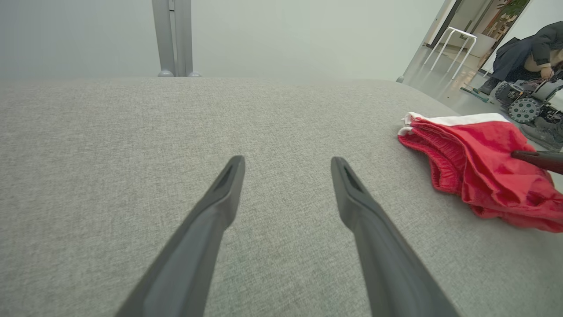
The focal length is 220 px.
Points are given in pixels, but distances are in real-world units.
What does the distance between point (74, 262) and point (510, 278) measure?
0.311 metres

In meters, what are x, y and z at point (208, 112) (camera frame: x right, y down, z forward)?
(-0.079, -0.042, 0.234)

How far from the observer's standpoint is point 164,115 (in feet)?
0.702

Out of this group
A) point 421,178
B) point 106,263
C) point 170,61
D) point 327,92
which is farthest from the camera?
point 170,61

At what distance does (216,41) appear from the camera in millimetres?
567

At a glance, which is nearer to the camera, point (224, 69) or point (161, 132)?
point (161, 132)

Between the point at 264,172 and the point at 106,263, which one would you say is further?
the point at 264,172

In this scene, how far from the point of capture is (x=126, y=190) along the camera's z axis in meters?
0.144

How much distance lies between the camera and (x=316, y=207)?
0.554 feet

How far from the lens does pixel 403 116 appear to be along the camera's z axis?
0.350 metres

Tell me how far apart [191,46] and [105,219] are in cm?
53.9

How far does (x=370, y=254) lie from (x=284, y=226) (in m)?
0.092

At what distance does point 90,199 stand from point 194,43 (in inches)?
20.68

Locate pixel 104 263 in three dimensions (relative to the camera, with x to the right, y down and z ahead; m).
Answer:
(-0.095, 0.061, 0.110)

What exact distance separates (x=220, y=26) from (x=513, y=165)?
0.624m

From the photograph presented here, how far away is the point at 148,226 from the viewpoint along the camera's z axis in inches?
5.11

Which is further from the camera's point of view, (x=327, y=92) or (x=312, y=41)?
(x=312, y=41)

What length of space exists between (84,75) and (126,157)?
0.510m

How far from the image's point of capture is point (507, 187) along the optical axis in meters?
0.175

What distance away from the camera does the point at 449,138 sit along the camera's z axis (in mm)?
225

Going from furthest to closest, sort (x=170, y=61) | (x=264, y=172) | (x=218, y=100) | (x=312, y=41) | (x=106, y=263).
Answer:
(x=312, y=41) > (x=170, y=61) > (x=218, y=100) > (x=264, y=172) > (x=106, y=263)

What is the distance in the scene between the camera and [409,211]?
0.191m

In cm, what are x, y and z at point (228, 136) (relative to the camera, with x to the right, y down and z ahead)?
(-5.1, -1.4, 20.9)
